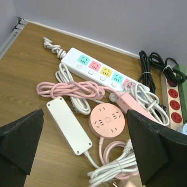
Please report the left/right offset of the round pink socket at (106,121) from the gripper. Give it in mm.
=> 50 millimeters to the right.
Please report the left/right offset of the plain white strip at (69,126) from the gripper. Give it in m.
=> 0.050 meters to the left.
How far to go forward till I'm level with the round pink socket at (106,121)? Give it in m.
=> 0.127 meters.
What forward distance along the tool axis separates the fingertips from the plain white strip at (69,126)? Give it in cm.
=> 10.3 centimeters.
